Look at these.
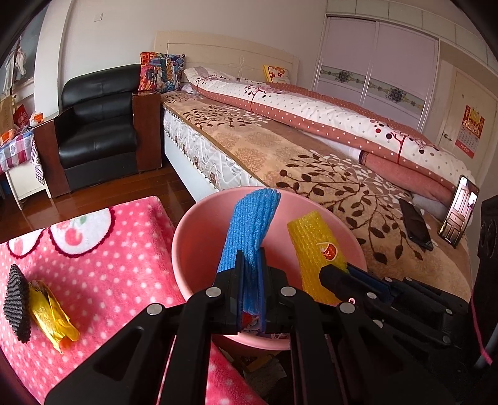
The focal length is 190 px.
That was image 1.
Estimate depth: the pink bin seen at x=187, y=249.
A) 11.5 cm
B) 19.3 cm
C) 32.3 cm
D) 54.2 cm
B) 19.3 cm
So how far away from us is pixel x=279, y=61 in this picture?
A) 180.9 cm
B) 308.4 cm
A) 180.9 cm
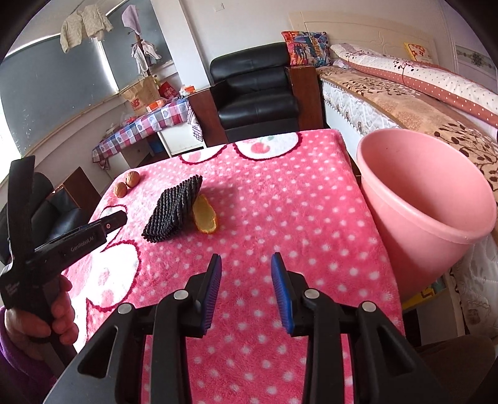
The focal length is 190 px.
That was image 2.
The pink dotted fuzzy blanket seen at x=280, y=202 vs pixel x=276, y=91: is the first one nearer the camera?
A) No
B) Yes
B) Yes
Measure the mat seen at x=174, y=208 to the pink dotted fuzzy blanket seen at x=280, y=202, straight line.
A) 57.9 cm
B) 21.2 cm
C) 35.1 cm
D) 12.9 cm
D) 12.9 cm
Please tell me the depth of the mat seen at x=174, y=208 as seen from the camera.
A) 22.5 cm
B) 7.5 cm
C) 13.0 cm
A) 22.5 cm
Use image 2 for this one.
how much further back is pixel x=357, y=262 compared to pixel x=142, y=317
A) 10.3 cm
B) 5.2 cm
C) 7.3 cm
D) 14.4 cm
C) 7.3 cm
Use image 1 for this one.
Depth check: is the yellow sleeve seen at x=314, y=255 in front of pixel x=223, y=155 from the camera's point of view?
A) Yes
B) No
A) Yes
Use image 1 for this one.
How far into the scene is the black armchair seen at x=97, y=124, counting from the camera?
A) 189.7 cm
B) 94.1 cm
B) 94.1 cm
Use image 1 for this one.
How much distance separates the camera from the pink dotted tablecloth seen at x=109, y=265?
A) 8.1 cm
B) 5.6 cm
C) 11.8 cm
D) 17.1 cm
D) 17.1 cm
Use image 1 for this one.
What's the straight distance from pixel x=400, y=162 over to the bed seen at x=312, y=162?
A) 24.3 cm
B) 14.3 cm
A) 24.3 cm
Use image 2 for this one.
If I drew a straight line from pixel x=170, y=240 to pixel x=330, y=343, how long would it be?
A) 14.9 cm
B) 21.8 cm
B) 21.8 cm
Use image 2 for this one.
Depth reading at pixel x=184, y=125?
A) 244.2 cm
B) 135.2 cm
B) 135.2 cm
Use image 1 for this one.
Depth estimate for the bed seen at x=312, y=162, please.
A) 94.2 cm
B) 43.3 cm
B) 43.3 cm
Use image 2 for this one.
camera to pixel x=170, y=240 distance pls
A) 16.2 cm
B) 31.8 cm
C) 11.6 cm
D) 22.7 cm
D) 22.7 cm
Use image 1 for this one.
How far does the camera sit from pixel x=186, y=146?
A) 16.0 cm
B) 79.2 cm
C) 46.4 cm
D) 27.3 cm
B) 79.2 cm
